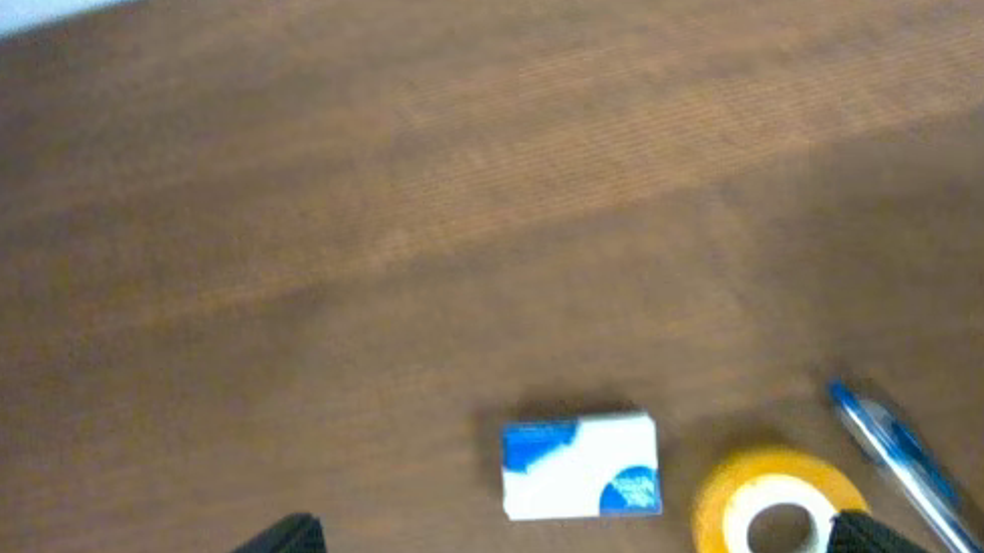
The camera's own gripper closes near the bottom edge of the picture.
The arm's lateral step to align the jaws with the yellow tape roll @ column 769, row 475 is 61 mm to the right.
In the pointing direction, the distance still to close between the jaws and the yellow tape roll is 97 mm.
